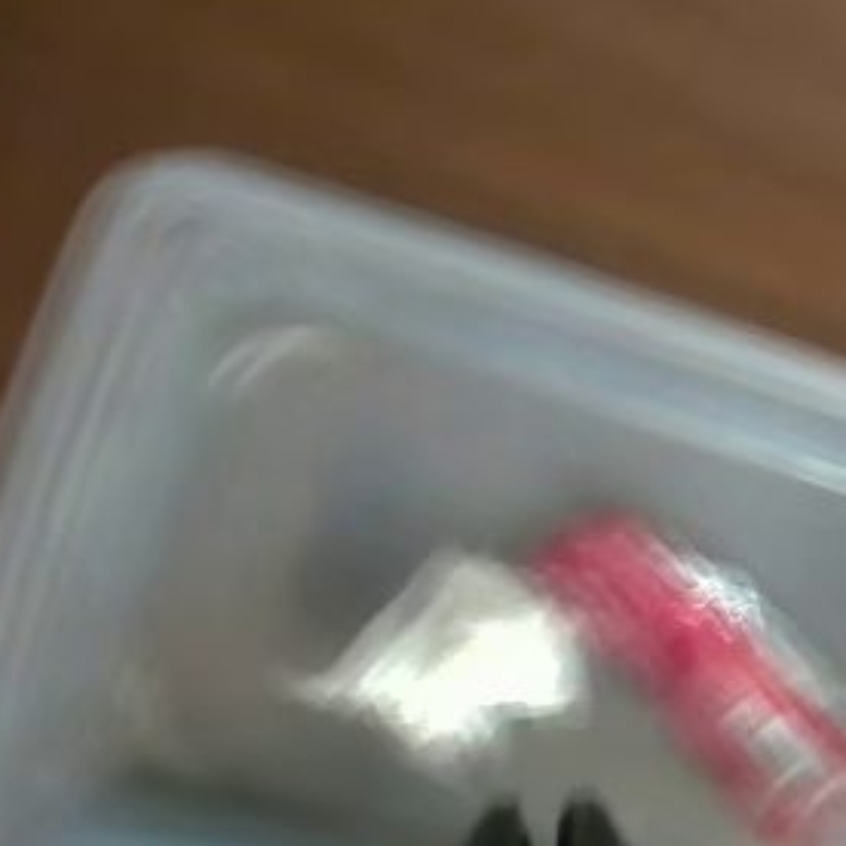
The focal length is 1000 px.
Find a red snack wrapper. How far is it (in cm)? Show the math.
Position in the image: (663, 608)
Opposite edges: (660, 713), (764, 623)
Apparent size = sqrt((764 - 660)^2 + (713 - 623)^2) = 138 px
Physical size ≈ 4.8 cm
Depth = focal length * physical size / apparent size = 1000 * 4.8 / 138 = 34.8 cm
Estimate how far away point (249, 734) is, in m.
0.319
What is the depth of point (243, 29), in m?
0.313
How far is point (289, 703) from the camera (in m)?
0.321
